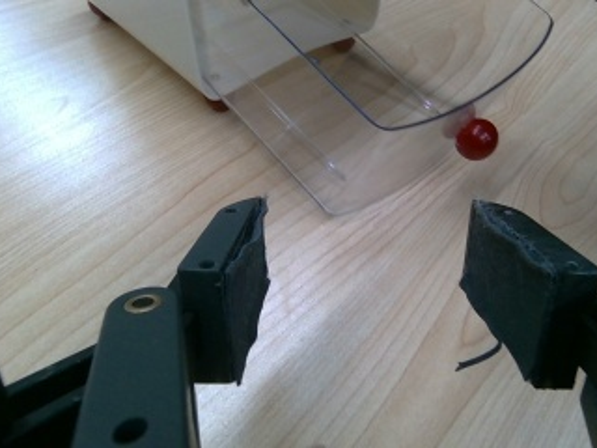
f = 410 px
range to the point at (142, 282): 15 cm
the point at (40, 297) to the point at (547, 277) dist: 16 cm
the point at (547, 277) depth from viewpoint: 7 cm
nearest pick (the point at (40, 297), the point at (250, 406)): the point at (250, 406)
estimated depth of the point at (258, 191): 18 cm
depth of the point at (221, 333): 7 cm
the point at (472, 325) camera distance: 15 cm
